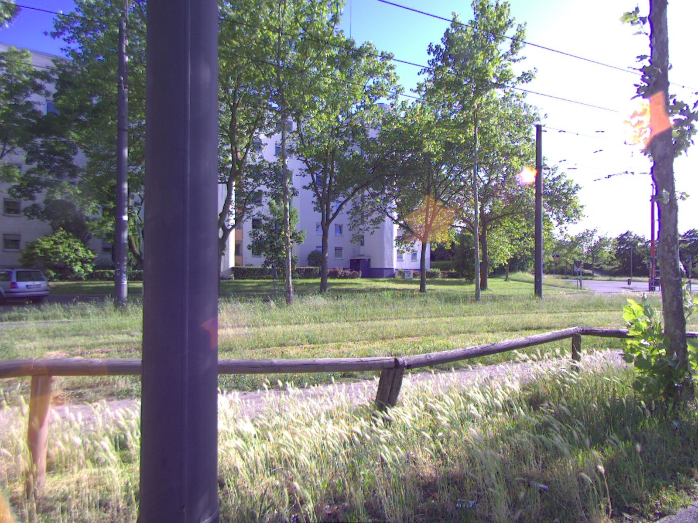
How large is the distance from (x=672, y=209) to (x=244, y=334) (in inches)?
268

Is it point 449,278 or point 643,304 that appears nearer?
point 643,304

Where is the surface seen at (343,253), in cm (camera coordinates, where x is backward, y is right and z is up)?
(-5352, -68, 98)

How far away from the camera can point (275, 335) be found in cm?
818

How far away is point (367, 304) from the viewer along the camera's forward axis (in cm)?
1343

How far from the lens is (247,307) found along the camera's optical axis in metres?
11.8

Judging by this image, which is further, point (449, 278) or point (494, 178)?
point (449, 278)

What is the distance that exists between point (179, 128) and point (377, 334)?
7.50m

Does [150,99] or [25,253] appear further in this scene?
[25,253]

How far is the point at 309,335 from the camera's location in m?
8.39

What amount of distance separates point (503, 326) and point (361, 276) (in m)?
33.2

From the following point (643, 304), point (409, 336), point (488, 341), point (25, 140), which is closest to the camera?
point (643, 304)

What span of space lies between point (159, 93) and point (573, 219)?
36251 mm

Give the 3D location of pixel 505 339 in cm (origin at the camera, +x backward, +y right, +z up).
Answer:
(-757, 277, -133)

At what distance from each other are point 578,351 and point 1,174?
35.7 m

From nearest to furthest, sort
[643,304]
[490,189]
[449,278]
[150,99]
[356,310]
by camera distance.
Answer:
[150,99], [643,304], [356,310], [490,189], [449,278]

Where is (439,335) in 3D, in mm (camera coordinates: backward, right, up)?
(-8643, 1821, -1449)

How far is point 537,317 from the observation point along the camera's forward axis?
453 inches

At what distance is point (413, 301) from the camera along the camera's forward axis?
14465 mm

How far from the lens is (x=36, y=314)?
37.4 feet

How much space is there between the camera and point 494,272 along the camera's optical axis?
63349 millimetres

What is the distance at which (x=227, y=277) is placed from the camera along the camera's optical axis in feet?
117

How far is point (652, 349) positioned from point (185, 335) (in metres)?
7.02
